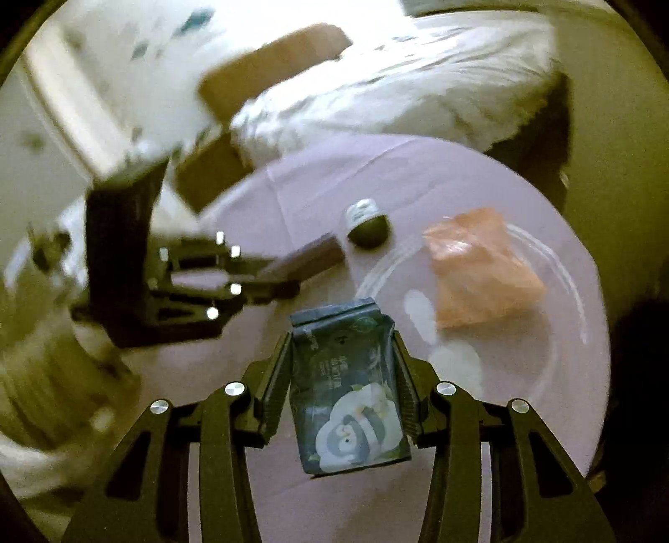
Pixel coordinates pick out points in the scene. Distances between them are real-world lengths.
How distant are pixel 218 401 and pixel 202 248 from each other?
0.16m

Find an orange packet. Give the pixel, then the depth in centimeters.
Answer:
(476,267), 13.2 centimeters

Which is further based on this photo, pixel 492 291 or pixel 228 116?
pixel 228 116

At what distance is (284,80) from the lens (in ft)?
6.08

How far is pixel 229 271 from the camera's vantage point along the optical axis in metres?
0.20

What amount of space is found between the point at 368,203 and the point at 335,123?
0.47 m

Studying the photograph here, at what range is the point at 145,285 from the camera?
0.14 meters

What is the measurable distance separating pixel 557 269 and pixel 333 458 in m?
0.17

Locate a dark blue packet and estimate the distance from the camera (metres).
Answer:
(346, 396), 0.099 metres

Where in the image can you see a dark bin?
[635, 356]

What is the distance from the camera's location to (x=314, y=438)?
90mm

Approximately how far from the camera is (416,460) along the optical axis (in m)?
0.11

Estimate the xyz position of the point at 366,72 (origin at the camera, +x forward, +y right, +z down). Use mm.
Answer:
(1236, 190, -1289)

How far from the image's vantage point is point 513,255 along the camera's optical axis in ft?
0.43

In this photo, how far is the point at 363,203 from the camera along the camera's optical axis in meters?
0.22

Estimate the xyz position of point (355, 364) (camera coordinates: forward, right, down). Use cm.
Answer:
(10.6, 0.8, 3.7)

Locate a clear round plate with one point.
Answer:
(573, 292)

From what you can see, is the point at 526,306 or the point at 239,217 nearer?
the point at 526,306

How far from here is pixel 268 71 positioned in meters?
1.74

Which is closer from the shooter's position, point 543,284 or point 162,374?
point 543,284

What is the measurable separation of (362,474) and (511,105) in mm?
907
